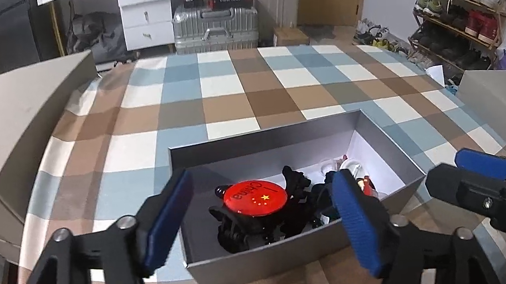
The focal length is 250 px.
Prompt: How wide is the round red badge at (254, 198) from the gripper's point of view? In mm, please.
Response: 43 millimetres

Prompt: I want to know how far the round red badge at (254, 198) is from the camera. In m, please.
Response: 0.155 metres

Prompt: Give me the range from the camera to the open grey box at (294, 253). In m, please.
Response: 0.137 metres

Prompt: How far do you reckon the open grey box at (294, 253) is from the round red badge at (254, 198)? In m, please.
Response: 0.046 metres

